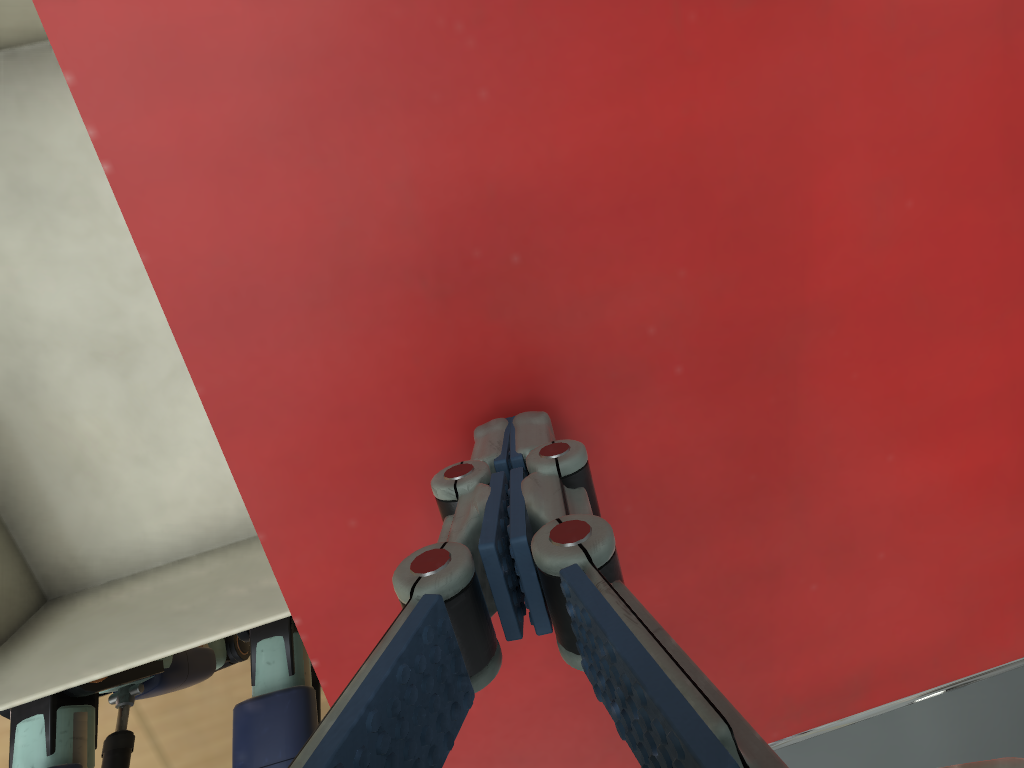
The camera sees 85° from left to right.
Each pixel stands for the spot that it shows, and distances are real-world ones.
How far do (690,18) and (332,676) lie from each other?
0.789 feet

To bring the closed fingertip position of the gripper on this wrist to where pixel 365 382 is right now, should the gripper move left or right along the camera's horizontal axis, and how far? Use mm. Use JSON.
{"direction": "left", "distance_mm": 48}

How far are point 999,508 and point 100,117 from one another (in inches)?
13.00

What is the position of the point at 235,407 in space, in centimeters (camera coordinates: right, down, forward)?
(-8.4, 0.7, 17.1)

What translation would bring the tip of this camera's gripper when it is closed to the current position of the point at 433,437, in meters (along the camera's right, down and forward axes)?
(-0.028, -0.010, 0.013)

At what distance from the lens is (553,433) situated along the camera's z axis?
17.6cm

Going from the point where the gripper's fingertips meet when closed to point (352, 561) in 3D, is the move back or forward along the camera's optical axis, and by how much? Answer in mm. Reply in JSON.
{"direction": "forward", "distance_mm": 20}

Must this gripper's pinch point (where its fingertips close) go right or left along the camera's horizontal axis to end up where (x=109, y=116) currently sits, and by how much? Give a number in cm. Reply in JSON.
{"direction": "left", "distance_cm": 10.9}

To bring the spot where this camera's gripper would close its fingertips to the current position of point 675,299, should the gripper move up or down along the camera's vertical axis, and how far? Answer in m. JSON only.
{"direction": "up", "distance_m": 0.054}

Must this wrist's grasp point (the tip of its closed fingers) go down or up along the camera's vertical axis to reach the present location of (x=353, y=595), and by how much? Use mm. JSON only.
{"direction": "down", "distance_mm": 45}

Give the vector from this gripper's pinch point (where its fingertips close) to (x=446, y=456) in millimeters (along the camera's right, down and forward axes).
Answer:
(-24, -3, 15)

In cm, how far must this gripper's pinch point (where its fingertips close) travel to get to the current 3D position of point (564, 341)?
4.5

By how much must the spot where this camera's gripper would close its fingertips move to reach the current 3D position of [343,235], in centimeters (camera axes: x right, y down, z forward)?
(-5.1, -7.0, -0.5)

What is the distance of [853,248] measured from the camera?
0.186m

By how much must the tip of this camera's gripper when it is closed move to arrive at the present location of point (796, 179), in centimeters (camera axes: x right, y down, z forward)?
(8.8, -9.2, 0.9)

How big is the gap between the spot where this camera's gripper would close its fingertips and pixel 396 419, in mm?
43

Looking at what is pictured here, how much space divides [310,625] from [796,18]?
0.246 metres

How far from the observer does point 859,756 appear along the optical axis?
0.347m

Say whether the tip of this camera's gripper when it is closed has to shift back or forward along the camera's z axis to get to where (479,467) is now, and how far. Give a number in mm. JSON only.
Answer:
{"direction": "back", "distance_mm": 21}

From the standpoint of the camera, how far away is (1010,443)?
213mm
